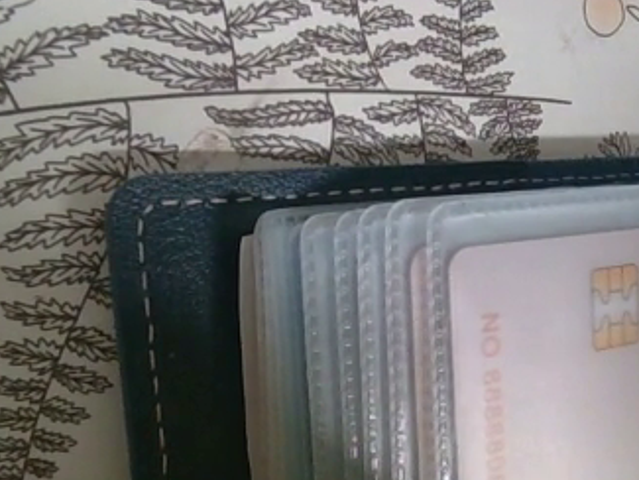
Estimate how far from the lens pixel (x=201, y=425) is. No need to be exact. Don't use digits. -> Nine centimetres
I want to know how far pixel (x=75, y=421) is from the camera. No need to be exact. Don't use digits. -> Nine centimetres
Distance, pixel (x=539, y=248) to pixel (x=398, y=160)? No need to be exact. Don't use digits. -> Two centimetres
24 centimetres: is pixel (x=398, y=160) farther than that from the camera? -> Nope
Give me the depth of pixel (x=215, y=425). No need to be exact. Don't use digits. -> Nine centimetres
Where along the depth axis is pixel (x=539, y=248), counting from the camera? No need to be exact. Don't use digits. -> Nine centimetres
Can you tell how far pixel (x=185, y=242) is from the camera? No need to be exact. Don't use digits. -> Nine centimetres
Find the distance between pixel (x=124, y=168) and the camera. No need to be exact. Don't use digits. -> Nine centimetres
